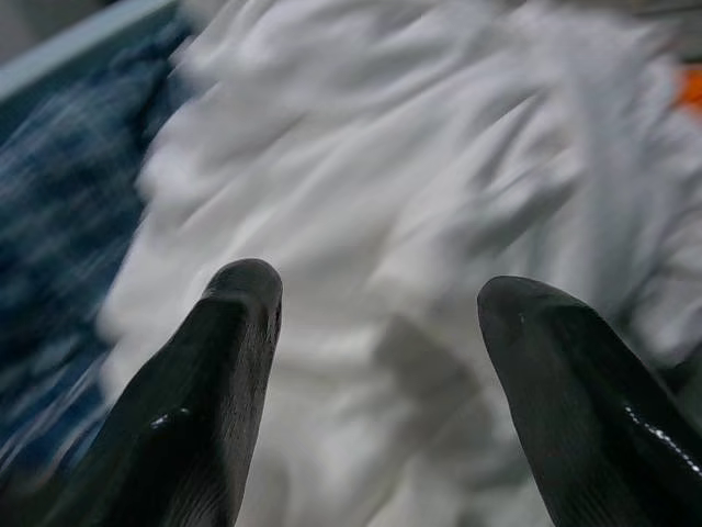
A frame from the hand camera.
Q1. Find the distance between the spot at pixel (76, 390) and the camera. Use millimetres. Roughly is fine. Digits only.
A1. 163

Q2. How far apart are the spot at pixel (573, 244) and the spot at pixel (125, 111) in real space, point to point? Use millimetres. Roughly is fine. Digits only.
A2. 205

Q3. Looking from the camera, how much further away is the spot at pixel (530, 80) than the spot at pixel (296, 387)? Use millimetres. Roughly is fine. Digits only.
A3. 21

Q4. depth from camera for the spot at pixel (125, 111)
Use millimetres. Roughly is fine. Digits only.
A4. 211

Q5. Estimate the camera's range to the spot at pixel (573, 244). Use millimetres. Roughly is fine. Digits only.
A5. 146

